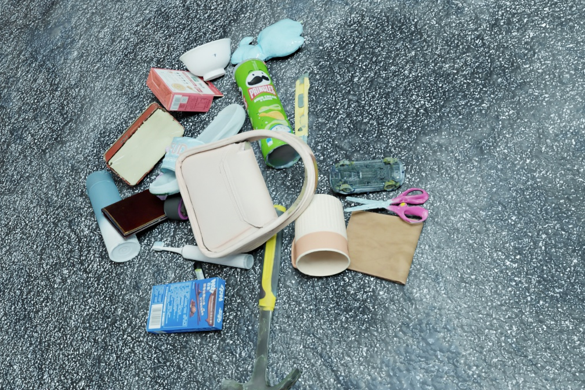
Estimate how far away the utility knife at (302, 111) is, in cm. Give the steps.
Opposite edges: (305, 73), (303, 140)
Physical size across the view ≈ 12.8 cm
Apparent size = √((305 − 303)² + (140 − 73)²) = 67 px
Focal length ≈ 530 px
Depth = focal length × physical size / apparent size = 530 × 12.8 / 67 = 101.3 cm
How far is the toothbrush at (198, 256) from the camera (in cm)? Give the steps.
Opposite edges: (152, 246), (253, 262)
Physical size across the view ≈ 18.9 cm
Apparent size = √((253 − 152)² + (262 − 246)²) = 102 px
Depth = focal length × physical size / apparent size = 530 × 18.9 / 102 = 98.2 cm
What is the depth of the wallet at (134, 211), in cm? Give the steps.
Opposite edges: (111, 224), (163, 201)
Physical size across the view ≈ 11.3 cm
Apparent size = √((163 − 111)² + (224 − 201)²) = 57 px
Depth = focal length × physical size / apparent size = 530 × 11.3 / 57 = 105.1 cm
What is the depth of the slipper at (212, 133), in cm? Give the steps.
Opposite edges: (242, 106), (155, 194)
Physical size across the view ≈ 23.6 cm
Apparent size = √((242 − 155)² + (194 − 106)²) = 124 px
Depth = focal length × physical size / apparent size = 530 × 23.6 / 124 = 100.9 cm
